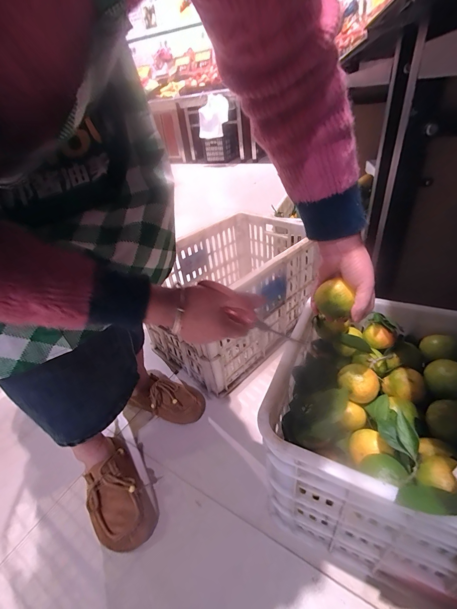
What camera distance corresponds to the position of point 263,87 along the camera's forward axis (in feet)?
0.87

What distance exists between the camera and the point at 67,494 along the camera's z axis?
1.946 feet

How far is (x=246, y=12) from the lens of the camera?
0.20 m

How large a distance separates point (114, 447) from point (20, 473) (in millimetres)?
244

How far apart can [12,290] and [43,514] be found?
1.836 feet

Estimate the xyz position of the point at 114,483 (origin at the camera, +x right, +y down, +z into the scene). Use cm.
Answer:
(-21.1, 33.4, 52.8)

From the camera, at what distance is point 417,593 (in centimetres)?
41.1

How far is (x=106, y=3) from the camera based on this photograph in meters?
0.17

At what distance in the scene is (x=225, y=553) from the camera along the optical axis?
49.3 centimetres

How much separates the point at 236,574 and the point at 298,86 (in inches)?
26.92

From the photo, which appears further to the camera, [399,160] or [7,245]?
[399,160]

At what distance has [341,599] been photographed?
1.397ft

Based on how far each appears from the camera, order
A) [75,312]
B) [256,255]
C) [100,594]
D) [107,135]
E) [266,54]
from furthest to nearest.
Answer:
[256,255]
[100,594]
[107,135]
[75,312]
[266,54]

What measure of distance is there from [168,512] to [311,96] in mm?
691

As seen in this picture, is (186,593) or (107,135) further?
(186,593)

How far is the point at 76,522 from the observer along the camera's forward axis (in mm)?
552

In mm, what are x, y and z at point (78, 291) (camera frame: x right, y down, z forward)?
(-151, -13, 284)

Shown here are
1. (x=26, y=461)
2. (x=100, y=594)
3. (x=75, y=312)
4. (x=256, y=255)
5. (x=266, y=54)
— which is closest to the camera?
(x=266, y=54)

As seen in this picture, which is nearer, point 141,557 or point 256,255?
point 141,557

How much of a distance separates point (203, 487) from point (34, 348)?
42.4cm

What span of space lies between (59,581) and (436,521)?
0.59 m

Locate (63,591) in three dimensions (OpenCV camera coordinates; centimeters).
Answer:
(-27.3, 47.4, 46.9)

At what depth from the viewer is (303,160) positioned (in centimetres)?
32.3
